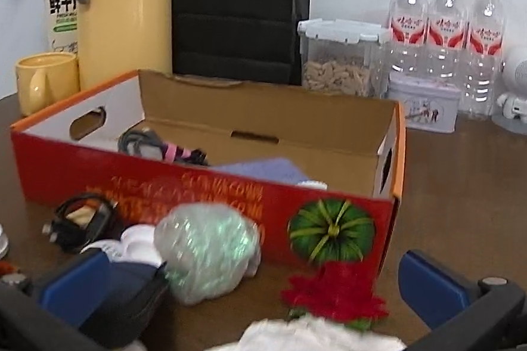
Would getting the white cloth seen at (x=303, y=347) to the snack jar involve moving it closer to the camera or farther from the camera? farther
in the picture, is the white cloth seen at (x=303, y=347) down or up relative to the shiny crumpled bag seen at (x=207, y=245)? down
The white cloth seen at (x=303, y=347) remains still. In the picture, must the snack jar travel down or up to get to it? down
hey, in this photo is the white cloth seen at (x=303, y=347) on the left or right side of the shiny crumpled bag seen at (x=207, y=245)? right
